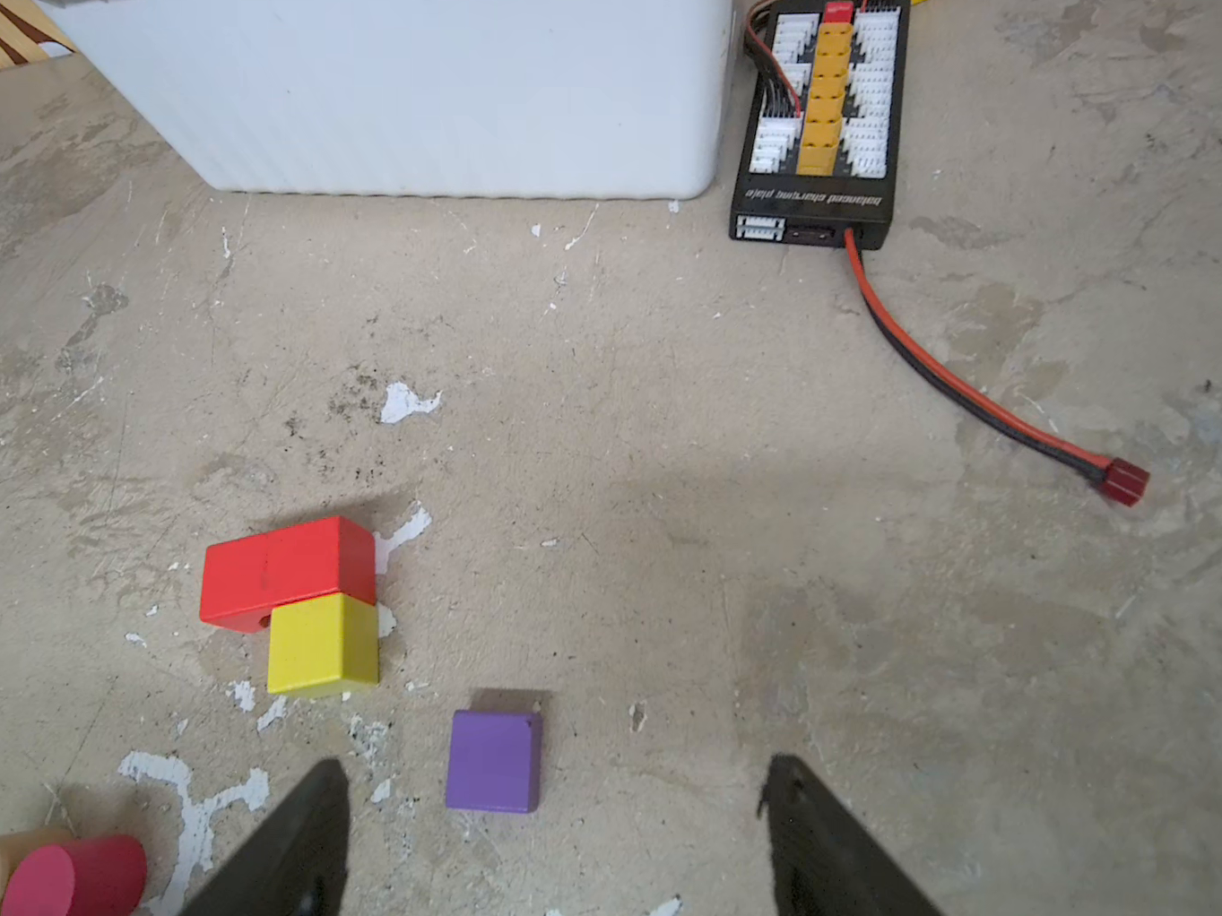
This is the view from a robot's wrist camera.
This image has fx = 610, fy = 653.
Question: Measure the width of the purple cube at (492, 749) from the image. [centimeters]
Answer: For the purple cube at (492, 749), the width is 3.2 centimeters.

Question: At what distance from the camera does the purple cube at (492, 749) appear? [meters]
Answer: The purple cube at (492, 749) is at a depth of 0.212 meters.

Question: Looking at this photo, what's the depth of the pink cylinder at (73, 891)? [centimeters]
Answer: The camera sees the pink cylinder at (73, 891) at a depth of 20.8 centimeters.

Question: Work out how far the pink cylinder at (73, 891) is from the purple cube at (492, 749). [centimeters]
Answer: Between the pink cylinder at (73, 891) and the purple cube at (492, 749), the distance is 15.0 centimeters.

